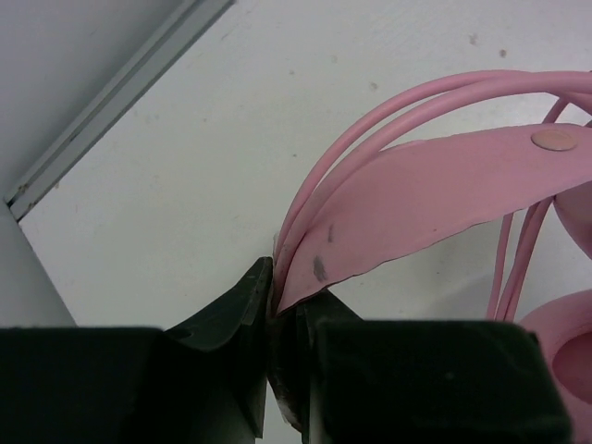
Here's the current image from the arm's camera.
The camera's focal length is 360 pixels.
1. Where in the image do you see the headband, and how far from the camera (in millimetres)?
<425, 194>, 99 mm
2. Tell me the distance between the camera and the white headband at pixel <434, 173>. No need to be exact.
I'd need a view that shows the white headband, and this one doesn't.
